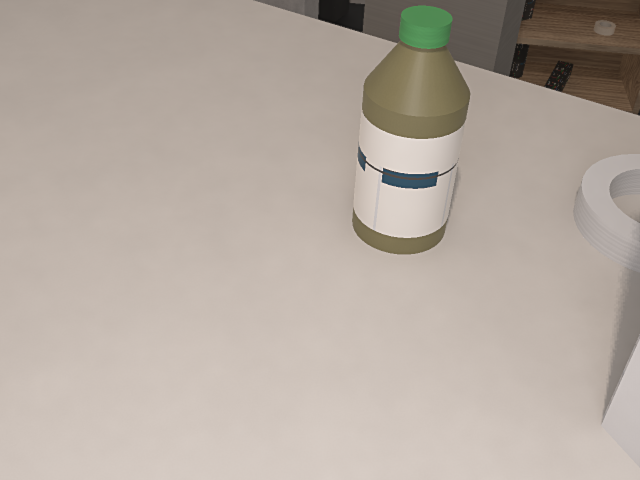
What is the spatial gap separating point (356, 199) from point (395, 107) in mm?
88

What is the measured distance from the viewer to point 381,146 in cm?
48.6

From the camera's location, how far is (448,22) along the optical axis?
45.3 cm

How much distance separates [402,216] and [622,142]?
9.91 inches

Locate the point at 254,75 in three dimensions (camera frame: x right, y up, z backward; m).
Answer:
(-0.060, 0.150, -0.714)

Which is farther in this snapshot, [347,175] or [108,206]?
[347,175]

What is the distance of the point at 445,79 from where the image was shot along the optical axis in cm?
46.4

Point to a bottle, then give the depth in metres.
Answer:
(410, 138), 0.474 metres

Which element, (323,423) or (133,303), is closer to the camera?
(323,423)

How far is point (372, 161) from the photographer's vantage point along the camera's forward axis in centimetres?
49.8

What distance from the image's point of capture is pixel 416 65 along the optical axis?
46.0 centimetres

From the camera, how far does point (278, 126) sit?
2.134 ft

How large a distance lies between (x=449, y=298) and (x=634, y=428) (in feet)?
0.455

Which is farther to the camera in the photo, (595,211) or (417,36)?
(595,211)

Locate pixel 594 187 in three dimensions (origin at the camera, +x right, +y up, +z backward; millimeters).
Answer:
(196, 38, -561)

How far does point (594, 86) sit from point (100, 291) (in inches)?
82.15

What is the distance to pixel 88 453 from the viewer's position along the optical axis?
0.405 meters

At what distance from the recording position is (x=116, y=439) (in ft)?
1.351
